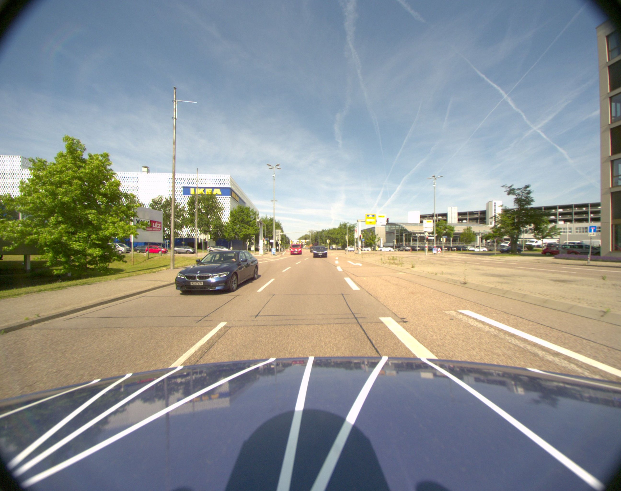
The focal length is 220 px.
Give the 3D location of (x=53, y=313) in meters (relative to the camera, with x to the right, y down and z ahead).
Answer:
(-6.32, 1.62, 5.35)

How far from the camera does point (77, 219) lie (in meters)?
12.8

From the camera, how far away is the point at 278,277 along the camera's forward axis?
38.6 ft

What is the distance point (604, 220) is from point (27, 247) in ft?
163

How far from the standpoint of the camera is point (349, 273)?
1311 centimetres

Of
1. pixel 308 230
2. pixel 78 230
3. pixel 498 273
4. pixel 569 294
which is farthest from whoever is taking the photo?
pixel 308 230

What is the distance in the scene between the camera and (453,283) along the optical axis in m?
8.37

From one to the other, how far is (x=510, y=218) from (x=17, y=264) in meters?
69.5

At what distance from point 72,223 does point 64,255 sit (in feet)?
6.28

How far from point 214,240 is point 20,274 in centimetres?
5430

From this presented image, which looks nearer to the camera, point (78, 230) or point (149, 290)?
point (149, 290)

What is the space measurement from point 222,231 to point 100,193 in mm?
61602

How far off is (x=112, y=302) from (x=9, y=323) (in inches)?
73.6

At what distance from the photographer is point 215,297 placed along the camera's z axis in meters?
7.22

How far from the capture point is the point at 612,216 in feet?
78.3

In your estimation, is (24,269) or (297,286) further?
(24,269)

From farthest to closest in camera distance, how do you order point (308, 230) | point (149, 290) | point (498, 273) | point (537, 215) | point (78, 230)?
point (308, 230)
point (537, 215)
point (78, 230)
point (498, 273)
point (149, 290)

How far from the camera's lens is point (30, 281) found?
17.1 meters

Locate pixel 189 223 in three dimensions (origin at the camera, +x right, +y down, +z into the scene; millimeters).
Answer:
(-38486, -7703, 68868)

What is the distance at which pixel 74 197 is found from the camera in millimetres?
11349

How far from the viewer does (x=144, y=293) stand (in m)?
7.72

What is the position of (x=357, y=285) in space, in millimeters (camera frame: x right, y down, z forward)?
(1862, 1540, 8975)

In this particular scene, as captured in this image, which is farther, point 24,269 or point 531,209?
point 531,209
